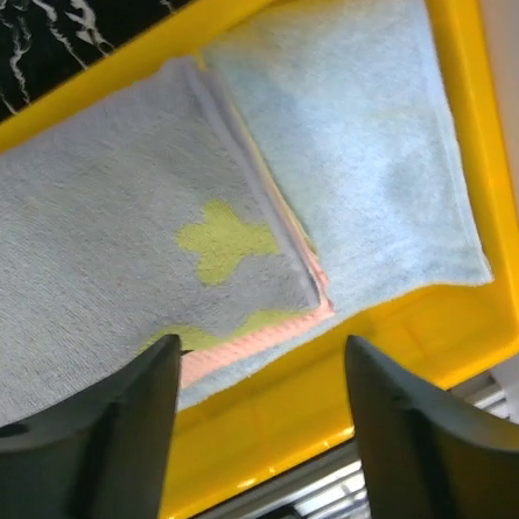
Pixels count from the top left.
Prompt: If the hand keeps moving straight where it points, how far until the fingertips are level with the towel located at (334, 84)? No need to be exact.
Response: ~12cm

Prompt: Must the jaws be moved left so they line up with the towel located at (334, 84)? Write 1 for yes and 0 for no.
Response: 0

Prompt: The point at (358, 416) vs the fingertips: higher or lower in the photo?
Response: lower

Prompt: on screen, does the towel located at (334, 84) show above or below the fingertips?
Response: above

